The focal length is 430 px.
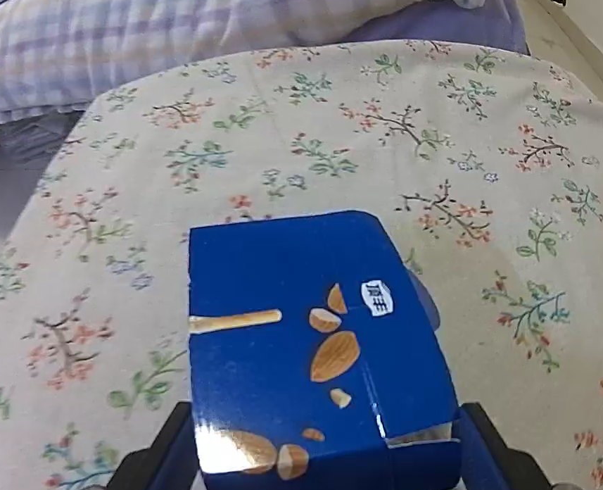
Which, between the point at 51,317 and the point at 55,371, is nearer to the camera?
the point at 55,371

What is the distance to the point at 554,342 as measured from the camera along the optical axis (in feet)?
0.58

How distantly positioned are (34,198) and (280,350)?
26.1cm

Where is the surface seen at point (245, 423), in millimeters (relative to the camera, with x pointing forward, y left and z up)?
(100, 14, -44)

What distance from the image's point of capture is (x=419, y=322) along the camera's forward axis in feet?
0.40

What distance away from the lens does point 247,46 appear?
40.6 cm

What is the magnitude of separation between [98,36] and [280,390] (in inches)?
20.25

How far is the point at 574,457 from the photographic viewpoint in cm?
13.8

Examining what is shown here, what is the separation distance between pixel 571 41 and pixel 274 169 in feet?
6.30

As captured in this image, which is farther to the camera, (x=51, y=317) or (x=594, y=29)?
(x=594, y=29)

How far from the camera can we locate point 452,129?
289mm

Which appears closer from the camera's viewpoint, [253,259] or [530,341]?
[253,259]

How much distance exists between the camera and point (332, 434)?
98 millimetres

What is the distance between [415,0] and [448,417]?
1.266 ft

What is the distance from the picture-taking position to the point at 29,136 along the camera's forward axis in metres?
0.83

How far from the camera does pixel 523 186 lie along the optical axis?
250mm

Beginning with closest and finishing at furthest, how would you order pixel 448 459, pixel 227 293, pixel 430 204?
pixel 448 459, pixel 227 293, pixel 430 204

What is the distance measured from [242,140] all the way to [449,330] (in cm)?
18.3

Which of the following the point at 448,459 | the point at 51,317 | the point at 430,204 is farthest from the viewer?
the point at 430,204

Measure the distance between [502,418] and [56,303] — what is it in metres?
0.23

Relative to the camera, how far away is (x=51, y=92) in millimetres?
495

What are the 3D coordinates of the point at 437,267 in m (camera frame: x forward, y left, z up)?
(0.208, -0.067, -0.010)

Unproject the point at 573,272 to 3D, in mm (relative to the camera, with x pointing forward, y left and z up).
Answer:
(203, -148, -11)
